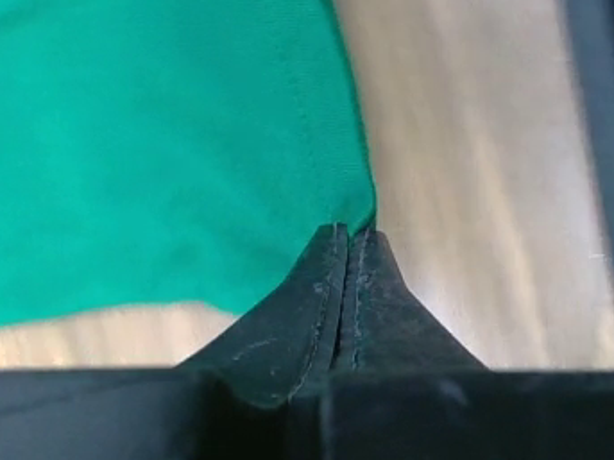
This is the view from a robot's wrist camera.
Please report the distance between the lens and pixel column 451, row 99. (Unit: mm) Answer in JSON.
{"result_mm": 211}

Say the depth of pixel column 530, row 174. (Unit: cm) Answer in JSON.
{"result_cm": 21.0}

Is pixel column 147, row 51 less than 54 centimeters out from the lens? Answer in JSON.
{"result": true}

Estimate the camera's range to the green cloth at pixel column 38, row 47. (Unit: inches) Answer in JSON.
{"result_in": 9.4}

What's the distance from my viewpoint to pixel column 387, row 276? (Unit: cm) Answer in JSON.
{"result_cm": 11.2}

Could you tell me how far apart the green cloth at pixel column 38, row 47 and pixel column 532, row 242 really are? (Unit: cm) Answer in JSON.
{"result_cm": 17.5}

